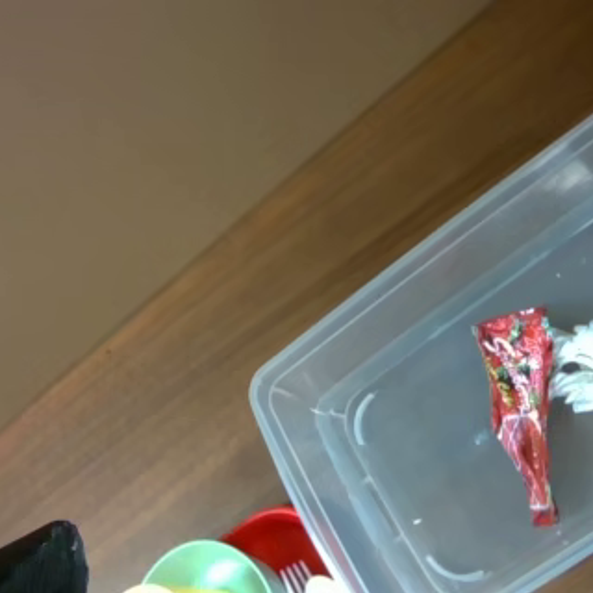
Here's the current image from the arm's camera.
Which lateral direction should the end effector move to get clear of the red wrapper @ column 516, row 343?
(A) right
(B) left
B

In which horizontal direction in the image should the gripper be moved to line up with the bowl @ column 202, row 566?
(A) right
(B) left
B

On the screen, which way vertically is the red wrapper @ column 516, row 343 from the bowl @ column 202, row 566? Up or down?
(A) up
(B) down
A

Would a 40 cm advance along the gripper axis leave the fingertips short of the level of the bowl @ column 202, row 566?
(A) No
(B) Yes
A

